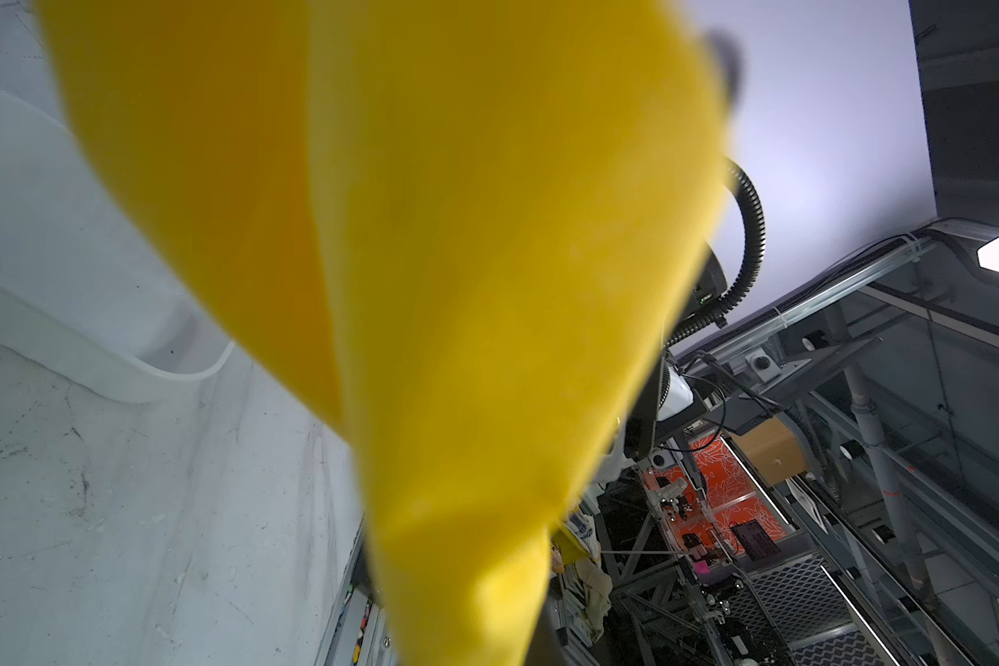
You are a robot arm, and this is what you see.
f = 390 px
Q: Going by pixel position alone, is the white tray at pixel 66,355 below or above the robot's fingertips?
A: above
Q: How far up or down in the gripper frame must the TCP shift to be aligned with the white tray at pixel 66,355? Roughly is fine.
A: down 5 centimetres
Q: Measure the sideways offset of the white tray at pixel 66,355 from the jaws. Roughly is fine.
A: left 30 centimetres
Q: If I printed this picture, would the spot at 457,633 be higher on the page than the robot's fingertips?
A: no
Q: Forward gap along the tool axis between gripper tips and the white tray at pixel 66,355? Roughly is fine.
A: about 19 centimetres
